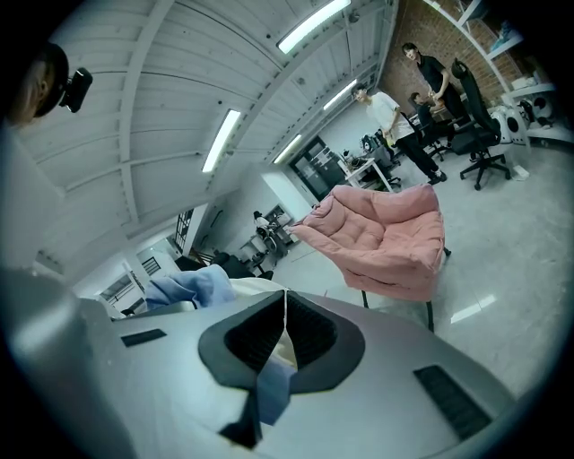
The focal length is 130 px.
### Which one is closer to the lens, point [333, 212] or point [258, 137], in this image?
point [333, 212]

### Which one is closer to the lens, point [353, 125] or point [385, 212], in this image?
point [385, 212]

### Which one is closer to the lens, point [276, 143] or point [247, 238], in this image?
point [276, 143]

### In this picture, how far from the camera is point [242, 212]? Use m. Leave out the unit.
4.71

